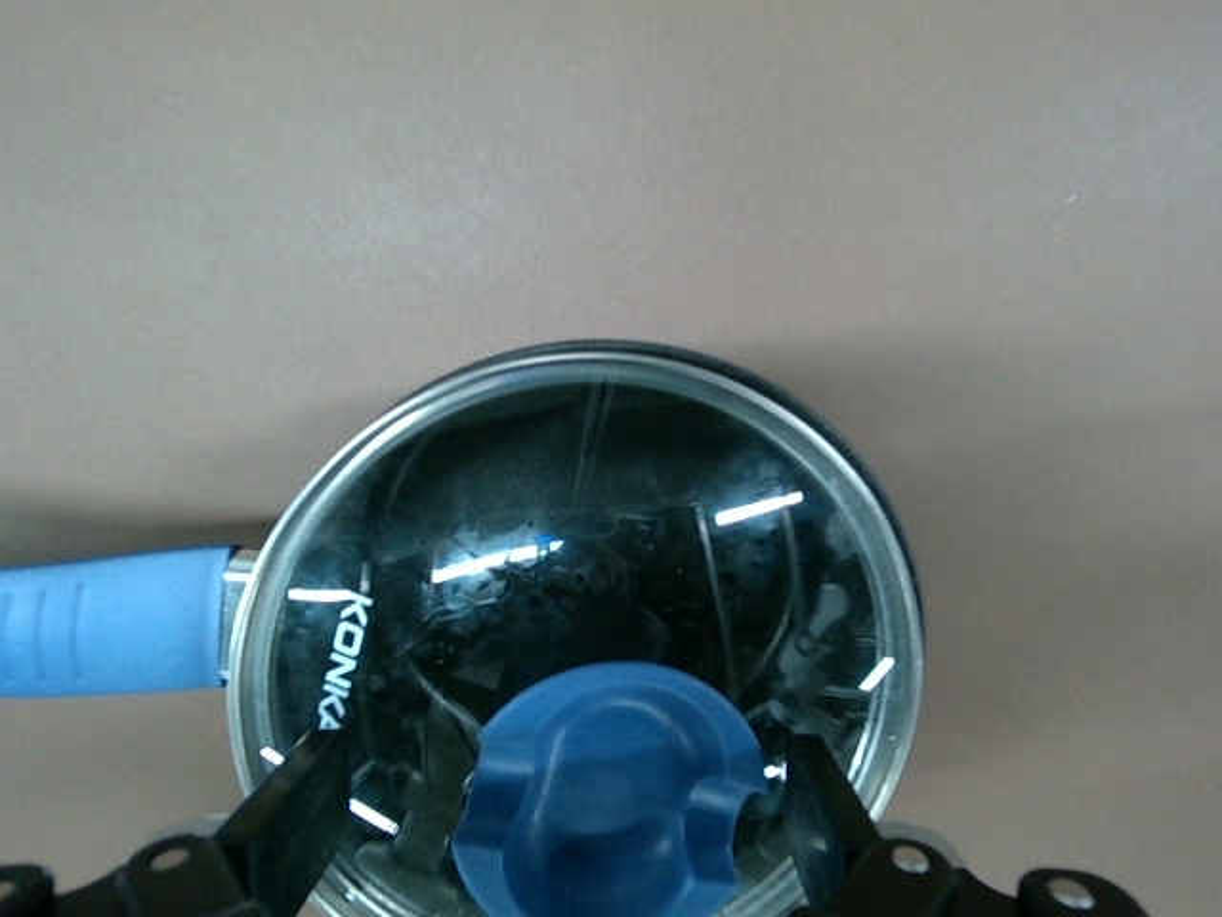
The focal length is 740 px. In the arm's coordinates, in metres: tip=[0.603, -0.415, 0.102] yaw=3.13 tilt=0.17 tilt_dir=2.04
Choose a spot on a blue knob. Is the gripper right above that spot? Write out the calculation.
Blue knob: pixel (611, 793)
Where the gripper would land: (570, 746)
Offset right in the picture ≈ 0.008 m
Offset up in the picture ≈ 0.005 m (measured in the arm's xy plane; from this camera angle, the point appears below the landing spot)
Picture right, in the arm's axes = (cos(yaw), sin(yaw)) = (cos(3.13), sin(3.13)) = (-1.000, 0.012)
Picture up, in the arm's axes = (-sin(yaw), cos(yaw)) = (-0.012, -1.000)
Move = offset right × picture right + offset up × picture up = 0.008 × (-1.000, 0.012) + 0.005 × (-0.012, -1.000) = (-0.008, -0.005) m
Goal = tip + move = (0.603, -0.415) + (-0.008, -0.005) = (0.595, -0.420) m
Distance to move = √((-0.008)² + (-0.005)²) = 0.009 m
Lined up (within 0.02 m)? 0.009 < 0.02, so yes
